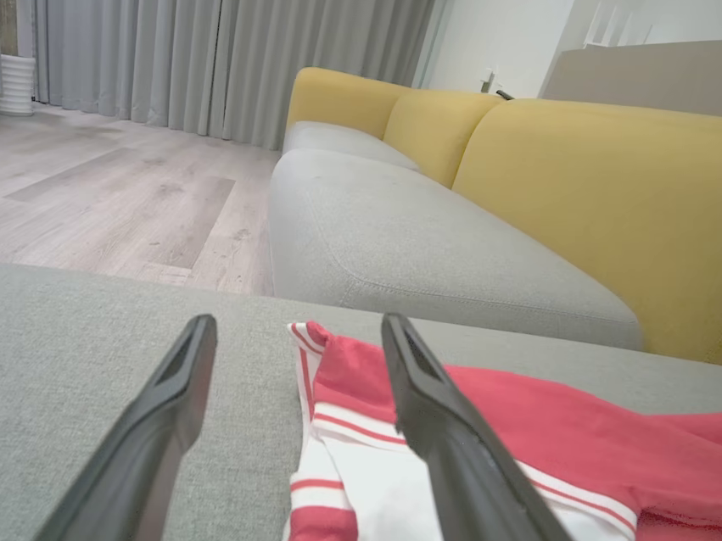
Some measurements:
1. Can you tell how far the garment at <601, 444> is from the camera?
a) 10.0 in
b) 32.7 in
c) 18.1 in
a)
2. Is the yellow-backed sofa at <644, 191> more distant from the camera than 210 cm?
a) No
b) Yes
a)
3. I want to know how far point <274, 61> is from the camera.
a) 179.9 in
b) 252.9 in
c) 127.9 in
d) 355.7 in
c)
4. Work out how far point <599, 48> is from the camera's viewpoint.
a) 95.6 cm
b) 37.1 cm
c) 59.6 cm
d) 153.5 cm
d)
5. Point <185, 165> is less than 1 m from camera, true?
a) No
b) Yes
a)
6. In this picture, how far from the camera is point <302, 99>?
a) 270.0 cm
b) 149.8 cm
a)
